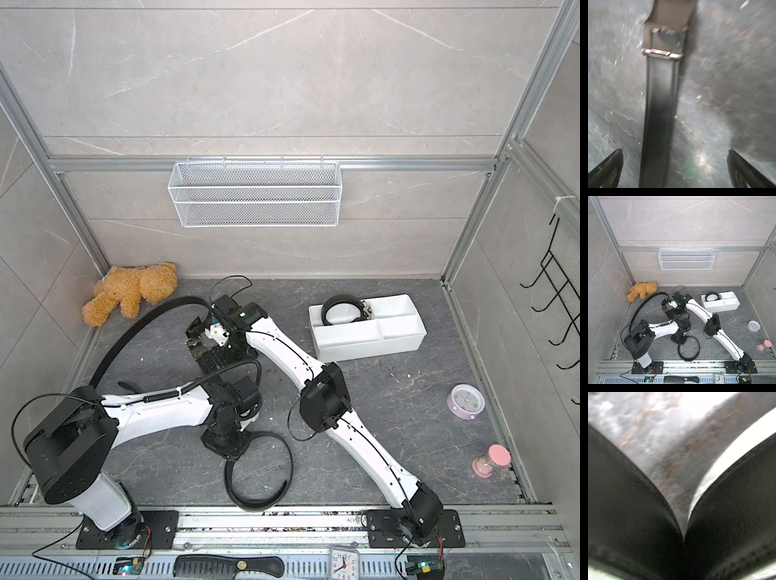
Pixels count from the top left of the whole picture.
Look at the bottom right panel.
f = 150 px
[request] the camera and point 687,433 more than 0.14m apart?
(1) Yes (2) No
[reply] 2
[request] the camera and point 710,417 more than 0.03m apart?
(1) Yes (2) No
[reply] 1
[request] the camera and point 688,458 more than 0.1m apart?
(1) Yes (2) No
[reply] 2
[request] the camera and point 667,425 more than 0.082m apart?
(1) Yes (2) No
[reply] 2
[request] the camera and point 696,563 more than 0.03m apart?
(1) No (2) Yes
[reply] 2
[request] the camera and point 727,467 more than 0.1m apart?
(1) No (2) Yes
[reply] 1
